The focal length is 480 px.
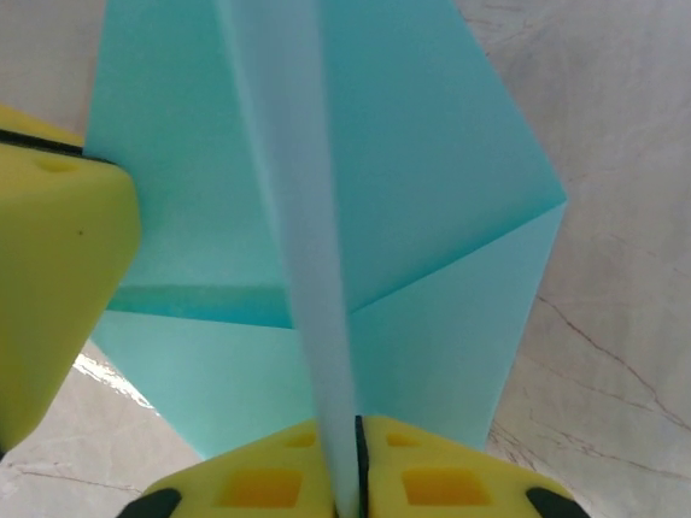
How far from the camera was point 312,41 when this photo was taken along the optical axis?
0.08 metres

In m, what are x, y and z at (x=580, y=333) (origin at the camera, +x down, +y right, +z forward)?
(0.014, 0.043, 0.086)

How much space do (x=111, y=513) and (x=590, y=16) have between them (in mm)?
169

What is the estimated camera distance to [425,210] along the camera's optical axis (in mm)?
83

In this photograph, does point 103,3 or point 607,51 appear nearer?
point 607,51

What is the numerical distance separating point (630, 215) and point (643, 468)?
5.0 cm

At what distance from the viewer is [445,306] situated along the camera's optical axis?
0.291 feet

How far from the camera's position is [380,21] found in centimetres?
7.5

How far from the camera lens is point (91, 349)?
122 mm

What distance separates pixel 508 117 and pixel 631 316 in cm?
4.1

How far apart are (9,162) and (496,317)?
81mm

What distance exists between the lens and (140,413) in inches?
4.85

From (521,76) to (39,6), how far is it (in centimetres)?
9.8

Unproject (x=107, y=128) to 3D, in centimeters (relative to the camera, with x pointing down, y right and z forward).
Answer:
(-2.4, -4.3, 8.6)

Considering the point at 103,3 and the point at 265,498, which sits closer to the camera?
the point at 265,498

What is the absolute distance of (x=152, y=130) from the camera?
0.280 ft

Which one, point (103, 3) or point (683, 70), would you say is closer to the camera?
point (683, 70)

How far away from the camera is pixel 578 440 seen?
92 mm

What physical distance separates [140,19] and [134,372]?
0.249ft

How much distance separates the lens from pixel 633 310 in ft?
0.27

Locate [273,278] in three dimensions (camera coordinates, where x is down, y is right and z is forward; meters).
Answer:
(0.004, -0.014, 0.094)
